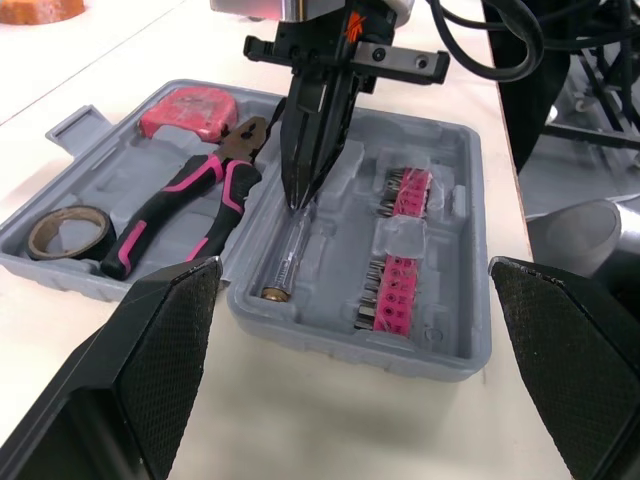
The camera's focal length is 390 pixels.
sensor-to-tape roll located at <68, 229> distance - 21.7 centimetres
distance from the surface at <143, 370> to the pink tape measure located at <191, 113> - 25.7 centimetres
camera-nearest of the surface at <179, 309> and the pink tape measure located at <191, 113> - the surface at <179, 309>
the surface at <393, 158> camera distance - 27.1 centimetres
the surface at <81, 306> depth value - 19.3 centimetres
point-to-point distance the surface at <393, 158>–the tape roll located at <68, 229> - 20.1 centimetres
